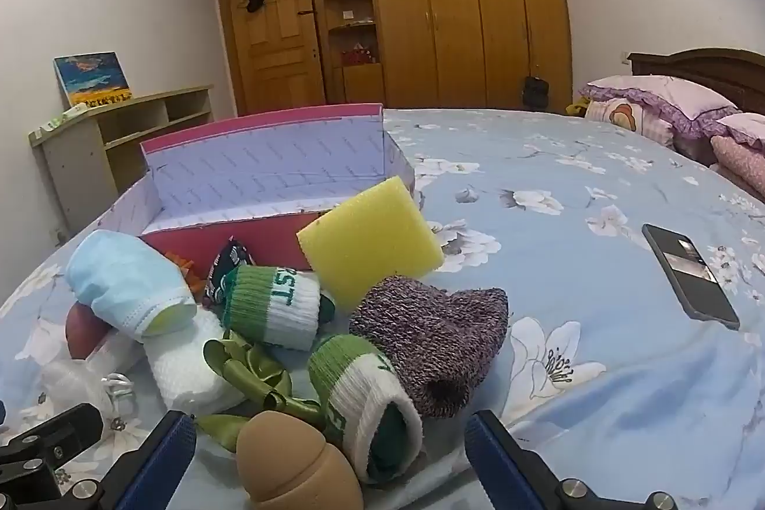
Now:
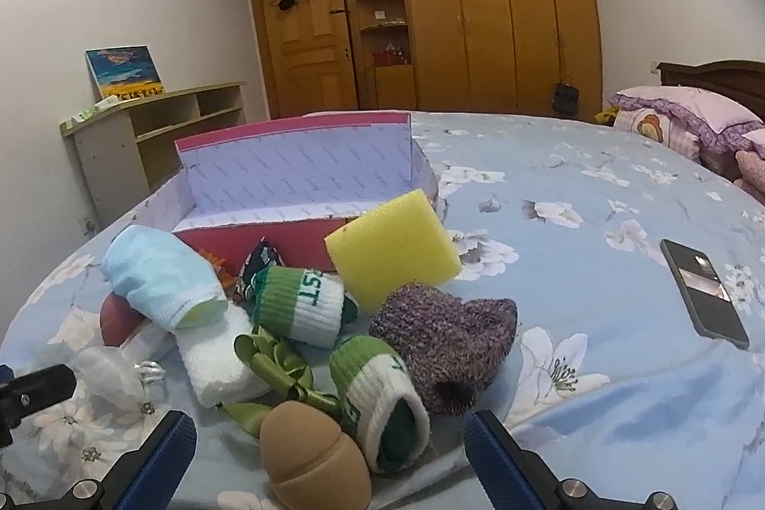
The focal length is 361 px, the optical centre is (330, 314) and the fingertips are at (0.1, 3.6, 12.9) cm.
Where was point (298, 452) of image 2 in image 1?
[280, 466]
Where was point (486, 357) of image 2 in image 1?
[479, 351]
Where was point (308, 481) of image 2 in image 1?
[294, 498]
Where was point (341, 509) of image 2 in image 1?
out of view
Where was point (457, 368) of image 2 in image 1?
[449, 365]
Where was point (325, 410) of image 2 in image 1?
[307, 419]
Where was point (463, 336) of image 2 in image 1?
[453, 330]
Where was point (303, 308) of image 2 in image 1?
[276, 309]
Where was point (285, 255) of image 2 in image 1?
[255, 253]
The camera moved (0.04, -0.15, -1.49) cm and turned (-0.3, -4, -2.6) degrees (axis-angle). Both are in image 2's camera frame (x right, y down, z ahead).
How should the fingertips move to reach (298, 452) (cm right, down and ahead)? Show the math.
In image 1: (280, 466)
Lens distortion: too large to triangulate
Depth by eye ~ 13.0 cm
Right of the camera ~ -1.2 cm
Down from the camera ~ 5.2 cm
Offset = (right, down, depth) - fingertips = (-1.2, 5.2, 13.0) - (0.1, 3.6, 12.9) = (-1.3, 1.6, 0.1) cm
Between the fingers? maybe
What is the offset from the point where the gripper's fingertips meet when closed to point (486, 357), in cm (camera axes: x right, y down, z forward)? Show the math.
In image 1: (479, 351)
Lens distortion: too large to triangulate
Depth by eye ~ 15.4 cm
Right of the camera ~ 7.2 cm
Down from the camera ~ 2.0 cm
Offset = (right, down, depth) - fingertips = (7.2, 2.0, 15.4) - (0.1, 3.6, 12.9) = (7.1, -1.6, 2.5) cm
Between the fingers? no
